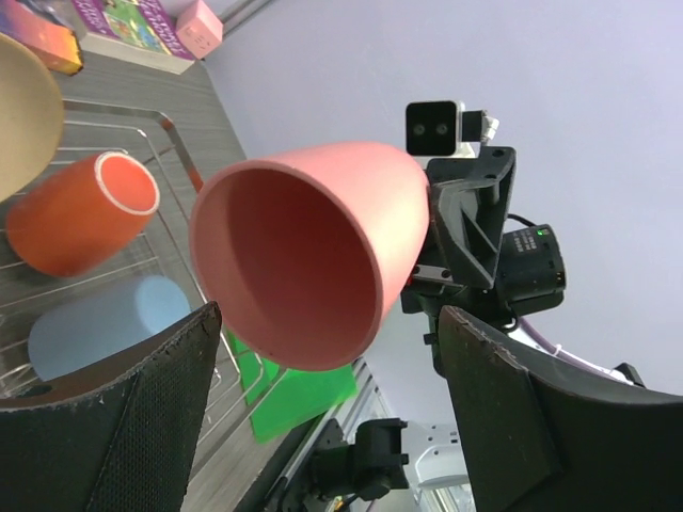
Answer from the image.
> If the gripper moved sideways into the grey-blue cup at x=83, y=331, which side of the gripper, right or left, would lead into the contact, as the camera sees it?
Left.
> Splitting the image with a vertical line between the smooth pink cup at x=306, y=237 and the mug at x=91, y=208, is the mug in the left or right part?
Left.
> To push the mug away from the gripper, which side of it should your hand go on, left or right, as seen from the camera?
Right.
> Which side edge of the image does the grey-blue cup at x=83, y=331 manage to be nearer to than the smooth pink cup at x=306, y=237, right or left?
Left.
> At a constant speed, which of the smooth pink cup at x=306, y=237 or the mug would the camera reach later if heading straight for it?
The mug.
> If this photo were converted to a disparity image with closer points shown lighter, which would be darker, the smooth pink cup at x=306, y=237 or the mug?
The mug.
